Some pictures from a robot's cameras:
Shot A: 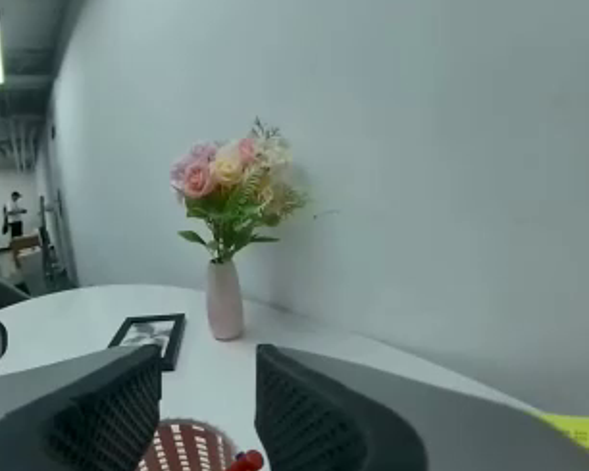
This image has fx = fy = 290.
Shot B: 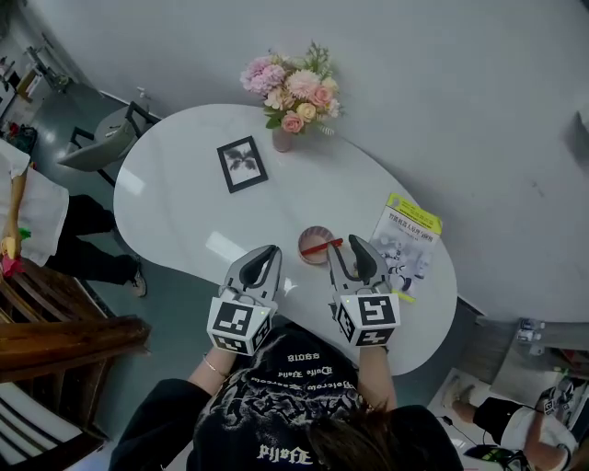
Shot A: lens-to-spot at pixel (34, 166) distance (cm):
293.1
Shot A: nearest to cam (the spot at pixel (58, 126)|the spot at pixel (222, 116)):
spot at pixel (222, 116)
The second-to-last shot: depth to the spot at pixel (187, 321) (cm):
52.5
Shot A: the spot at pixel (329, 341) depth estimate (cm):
46.4
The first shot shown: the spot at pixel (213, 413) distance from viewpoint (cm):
30.8
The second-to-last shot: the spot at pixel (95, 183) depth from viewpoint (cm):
132.4
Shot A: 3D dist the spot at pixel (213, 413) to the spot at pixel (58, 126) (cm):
299.7
